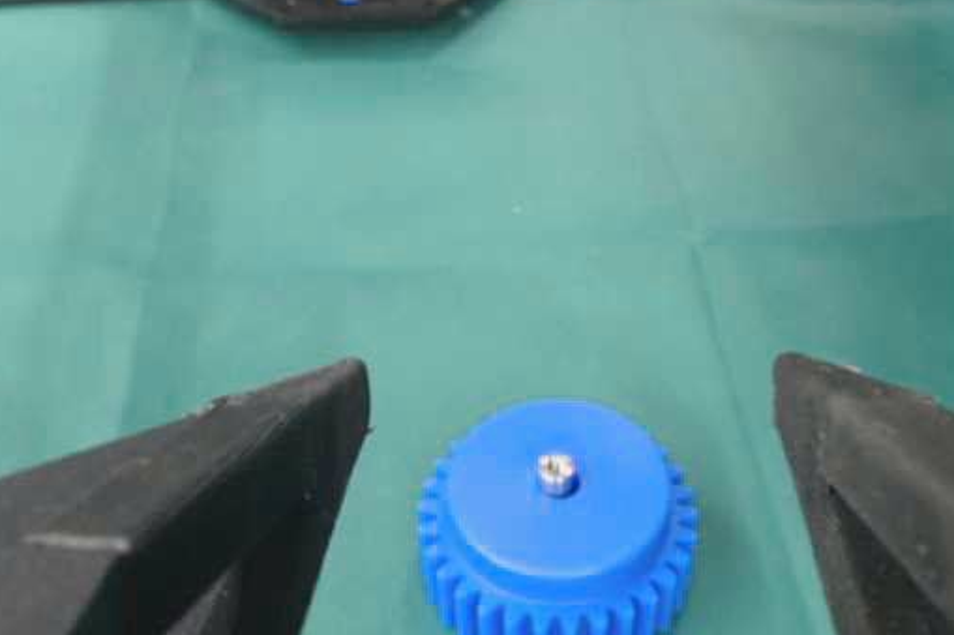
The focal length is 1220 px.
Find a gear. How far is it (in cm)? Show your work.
Location: (559, 516)
Edge pixels: (420, 539), (696, 539)
Size in pixels = 696 − 420 = 276 px
Real size ≈ 8.5 cm
Distance from the camera = focal length × real size ÷ size in pixels = 1220 × 8.5 ÷ 276 = 37.6 cm
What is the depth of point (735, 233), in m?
0.508
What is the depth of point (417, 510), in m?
0.409
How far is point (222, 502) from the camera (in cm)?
11.1
